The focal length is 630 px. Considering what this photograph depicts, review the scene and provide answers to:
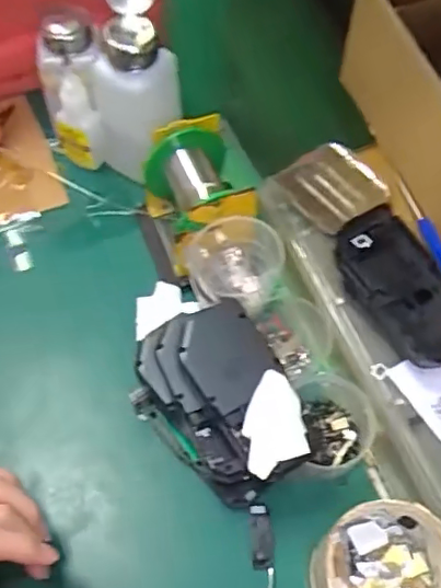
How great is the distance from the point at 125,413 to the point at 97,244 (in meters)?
0.156

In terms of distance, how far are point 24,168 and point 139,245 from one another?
13.4 cm

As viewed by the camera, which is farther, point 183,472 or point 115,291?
point 115,291

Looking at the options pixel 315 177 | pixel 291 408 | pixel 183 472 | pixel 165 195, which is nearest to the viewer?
pixel 291 408

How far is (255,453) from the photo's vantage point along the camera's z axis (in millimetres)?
377

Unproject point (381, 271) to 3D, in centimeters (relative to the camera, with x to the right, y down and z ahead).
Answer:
(10.7, -1.4, 43.2)

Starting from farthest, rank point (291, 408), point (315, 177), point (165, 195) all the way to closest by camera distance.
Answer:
1. point (165, 195)
2. point (315, 177)
3. point (291, 408)

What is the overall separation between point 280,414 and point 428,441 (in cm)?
9.8

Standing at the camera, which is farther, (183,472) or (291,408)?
(183,472)

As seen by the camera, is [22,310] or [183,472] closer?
[183,472]

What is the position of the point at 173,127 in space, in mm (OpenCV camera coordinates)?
(-36, -122, 498)

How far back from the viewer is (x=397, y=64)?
1.628ft

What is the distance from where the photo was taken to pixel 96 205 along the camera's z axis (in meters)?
0.565

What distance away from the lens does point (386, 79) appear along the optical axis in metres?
0.511

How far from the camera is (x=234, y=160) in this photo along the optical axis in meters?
0.621

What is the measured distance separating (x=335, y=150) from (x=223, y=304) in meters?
0.170

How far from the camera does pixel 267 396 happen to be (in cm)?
39.1

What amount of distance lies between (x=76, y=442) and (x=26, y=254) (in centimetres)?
17.3

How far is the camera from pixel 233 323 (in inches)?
16.34

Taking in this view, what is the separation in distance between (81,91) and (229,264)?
19.1cm

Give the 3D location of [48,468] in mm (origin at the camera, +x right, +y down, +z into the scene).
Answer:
(-126, 127, 443)

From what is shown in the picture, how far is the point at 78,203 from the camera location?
22.31 inches

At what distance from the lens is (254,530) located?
1.383 ft
